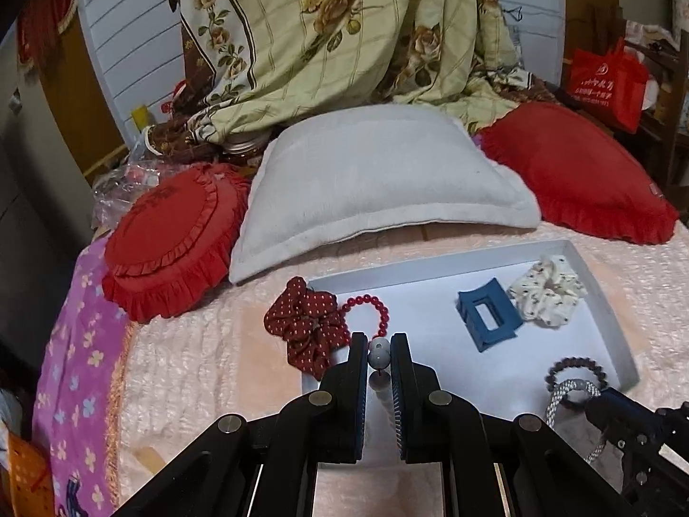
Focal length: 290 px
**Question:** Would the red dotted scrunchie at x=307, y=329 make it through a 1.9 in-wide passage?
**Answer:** no

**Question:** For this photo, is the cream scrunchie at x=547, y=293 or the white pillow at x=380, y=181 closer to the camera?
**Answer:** The cream scrunchie is closer to the camera.

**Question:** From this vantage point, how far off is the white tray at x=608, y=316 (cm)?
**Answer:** About 25.6 cm from the camera.

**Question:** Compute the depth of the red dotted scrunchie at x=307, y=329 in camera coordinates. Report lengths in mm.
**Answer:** Maybe 261 mm.

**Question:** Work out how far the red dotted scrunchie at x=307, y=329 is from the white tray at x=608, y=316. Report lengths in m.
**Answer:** Approximately 0.331 m.

